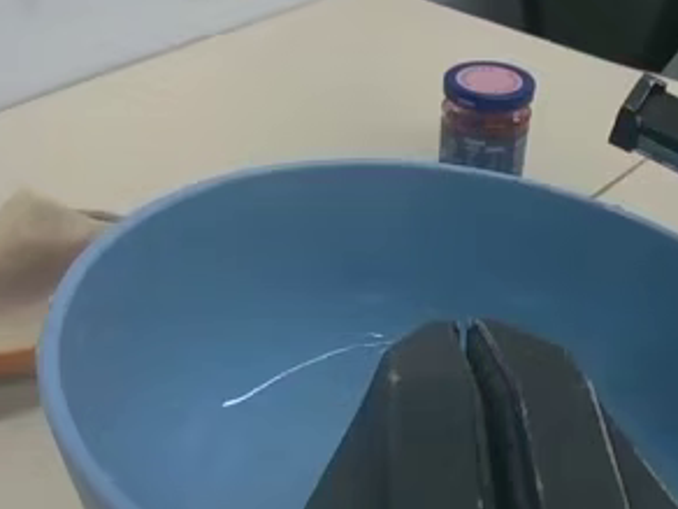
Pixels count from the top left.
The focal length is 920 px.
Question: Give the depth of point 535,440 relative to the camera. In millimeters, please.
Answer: 67 mm or so.

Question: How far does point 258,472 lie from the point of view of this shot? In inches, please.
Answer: The camera is 7.2 in from point 258,472.

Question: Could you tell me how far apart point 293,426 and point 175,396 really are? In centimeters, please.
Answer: I'd say 2.7 cm.

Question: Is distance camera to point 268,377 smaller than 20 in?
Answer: Yes.

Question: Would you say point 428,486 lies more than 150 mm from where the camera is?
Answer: No.

